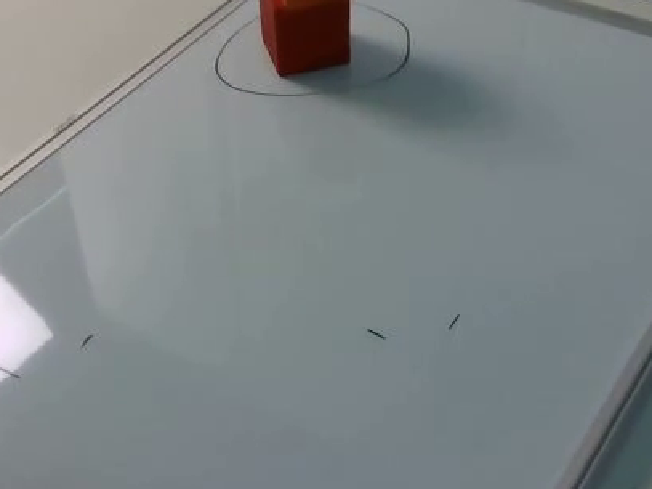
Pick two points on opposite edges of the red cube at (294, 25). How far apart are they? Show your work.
True size ≈ 5.9 cm
Edge pixels: (261, 25), (350, 25)
Apparent size = 350 − 261 = 89 px
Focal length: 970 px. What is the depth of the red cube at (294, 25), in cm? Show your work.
Depth = focal length × true size / apparent size = 970 × 5.9 / 89 = 64.3 cm
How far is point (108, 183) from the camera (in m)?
0.593
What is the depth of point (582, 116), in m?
0.615
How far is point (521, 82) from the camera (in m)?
0.642
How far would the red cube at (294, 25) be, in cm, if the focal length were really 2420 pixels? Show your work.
Depth = focal length × true size / apparent size = 2420 × 5.9 / 89 = 160.4 cm
